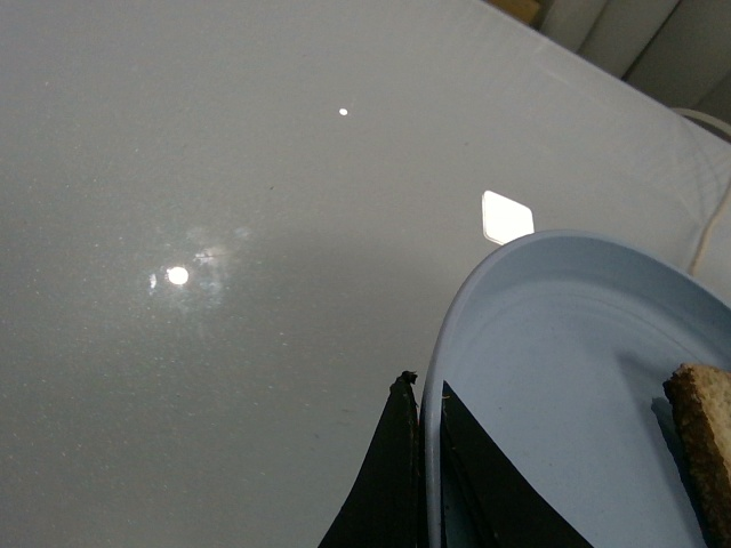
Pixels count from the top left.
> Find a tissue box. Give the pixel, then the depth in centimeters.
I can't spot any tissue box.
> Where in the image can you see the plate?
<548, 365>
